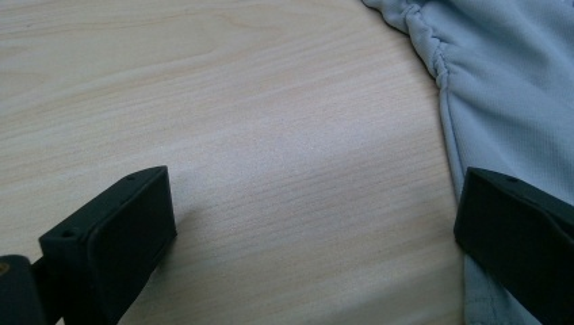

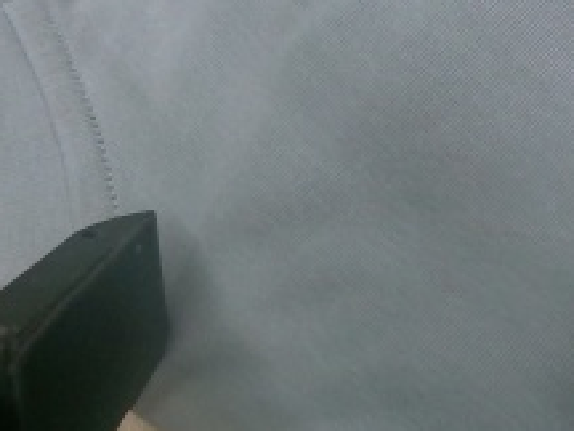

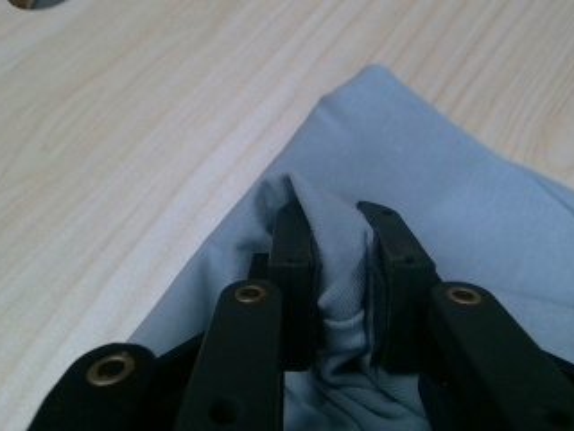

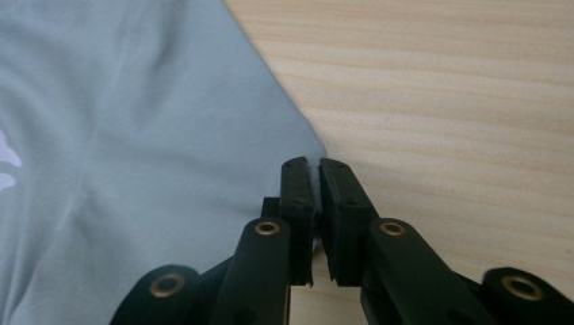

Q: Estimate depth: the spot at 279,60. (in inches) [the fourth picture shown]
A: 6.0
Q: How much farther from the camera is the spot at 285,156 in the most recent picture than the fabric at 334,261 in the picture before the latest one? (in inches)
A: 1.4
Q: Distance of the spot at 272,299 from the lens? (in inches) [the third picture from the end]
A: 4.2
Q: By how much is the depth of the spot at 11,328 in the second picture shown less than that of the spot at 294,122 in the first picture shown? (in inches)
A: 1.9
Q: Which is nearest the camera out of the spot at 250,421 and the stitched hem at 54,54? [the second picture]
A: spot at 250,421
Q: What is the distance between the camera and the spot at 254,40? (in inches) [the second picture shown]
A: 5.2
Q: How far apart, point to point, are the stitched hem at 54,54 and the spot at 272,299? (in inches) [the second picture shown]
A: 3.3
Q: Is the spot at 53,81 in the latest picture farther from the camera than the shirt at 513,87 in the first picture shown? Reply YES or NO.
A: YES
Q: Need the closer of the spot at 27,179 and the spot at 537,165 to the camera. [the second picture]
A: spot at 537,165
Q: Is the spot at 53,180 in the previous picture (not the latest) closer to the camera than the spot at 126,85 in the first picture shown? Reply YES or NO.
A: NO
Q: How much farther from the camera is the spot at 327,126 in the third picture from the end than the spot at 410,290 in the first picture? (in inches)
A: 1.1
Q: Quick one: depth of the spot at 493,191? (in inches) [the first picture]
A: 2.8
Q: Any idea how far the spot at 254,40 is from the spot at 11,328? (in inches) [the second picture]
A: 3.4
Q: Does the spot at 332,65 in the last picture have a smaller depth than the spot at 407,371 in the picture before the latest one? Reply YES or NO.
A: NO
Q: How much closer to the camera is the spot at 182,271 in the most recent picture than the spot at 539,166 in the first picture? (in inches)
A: 1.2
